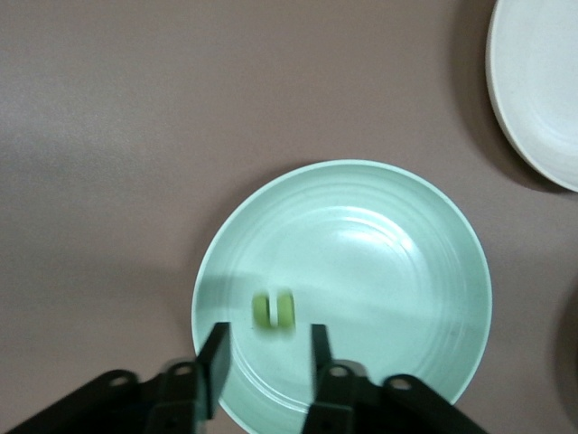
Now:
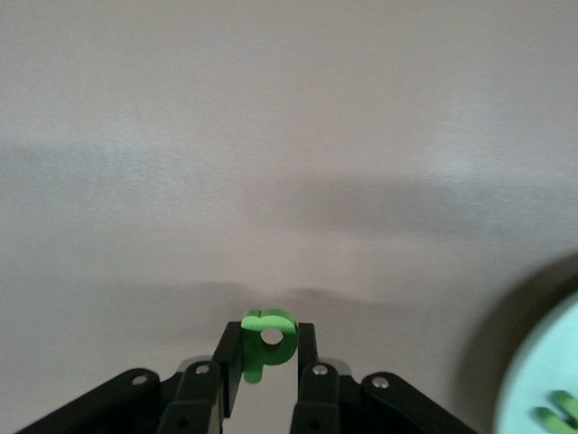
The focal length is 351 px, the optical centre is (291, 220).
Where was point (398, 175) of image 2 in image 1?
[147, 67]
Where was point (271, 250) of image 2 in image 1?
[22, 111]
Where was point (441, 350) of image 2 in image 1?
[169, 229]
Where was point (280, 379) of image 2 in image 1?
[16, 234]
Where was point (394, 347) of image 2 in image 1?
[127, 220]
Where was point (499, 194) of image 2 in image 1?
[233, 100]
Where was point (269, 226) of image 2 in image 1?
[23, 89]
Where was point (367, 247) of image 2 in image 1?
[112, 125]
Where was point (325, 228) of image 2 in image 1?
[76, 101]
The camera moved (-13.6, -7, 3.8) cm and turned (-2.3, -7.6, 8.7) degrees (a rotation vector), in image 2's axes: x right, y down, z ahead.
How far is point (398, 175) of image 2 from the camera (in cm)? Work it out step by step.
Match in image 1: (147, 67)
Lens distortion: small
With the camera's turn undone = (147, 67) rotated by (2.3, 7.6, -8.7) degrees = (175, 77)
Shift in x = 175 − 398 = -223 px
Pixels from centre = 175 − 291 = -116 px
Depth = (focal length × move right − pixels from centre × move ahead) ÷ shift = (351 × (-13.6) − (-116) × 3.8) ÷ (-223) = (-4773.6 − (-440.8)) ÷ (-223) = -4332.8 ÷ (-223) = 19.4 cm
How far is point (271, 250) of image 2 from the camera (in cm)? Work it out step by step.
Match in image 1: (22, 111)
Lens distortion: small
With the camera's turn undone = (22, 111) rotated by (2.3, 7.6, -8.7) degrees = (74, 141)
Shift in x = 74 − 271 = -197 px
Pixels from centre = 74 − 291 = -217 px
Depth = (focal length × move right − pixels from centre × move ahead) ÷ shift = (351 × (-13.6) − (-217) × 3.8) ÷ (-197) = (-4773.6 − (-824.6)) ÷ (-197) = -3949 ÷ (-197) = 20.0 cm
